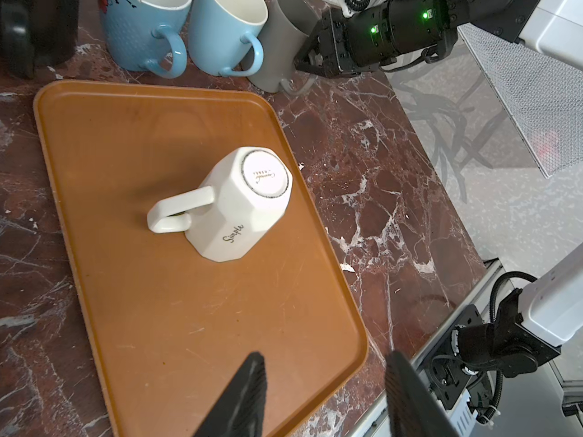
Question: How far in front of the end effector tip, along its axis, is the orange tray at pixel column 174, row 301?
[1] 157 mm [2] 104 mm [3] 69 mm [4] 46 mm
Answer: 1

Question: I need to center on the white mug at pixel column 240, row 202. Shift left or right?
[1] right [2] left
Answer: 2

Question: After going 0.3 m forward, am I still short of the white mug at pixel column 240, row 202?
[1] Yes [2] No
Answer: 2

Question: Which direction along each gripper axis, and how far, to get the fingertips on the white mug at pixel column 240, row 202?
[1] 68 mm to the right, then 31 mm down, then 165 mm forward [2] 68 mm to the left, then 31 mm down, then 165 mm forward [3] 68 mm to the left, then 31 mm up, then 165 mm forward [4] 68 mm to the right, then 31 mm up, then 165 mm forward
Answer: 2

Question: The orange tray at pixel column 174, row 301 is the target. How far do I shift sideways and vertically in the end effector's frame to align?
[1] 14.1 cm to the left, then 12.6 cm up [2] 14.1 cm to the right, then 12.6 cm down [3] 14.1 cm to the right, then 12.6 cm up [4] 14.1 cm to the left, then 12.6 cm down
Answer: 4

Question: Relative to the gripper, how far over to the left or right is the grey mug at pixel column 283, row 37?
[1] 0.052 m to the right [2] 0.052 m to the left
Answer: 2

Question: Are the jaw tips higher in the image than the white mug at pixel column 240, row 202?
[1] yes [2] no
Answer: 2

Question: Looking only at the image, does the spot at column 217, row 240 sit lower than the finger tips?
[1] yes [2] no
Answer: 2

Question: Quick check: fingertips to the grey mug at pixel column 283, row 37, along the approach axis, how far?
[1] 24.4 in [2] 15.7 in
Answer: 2

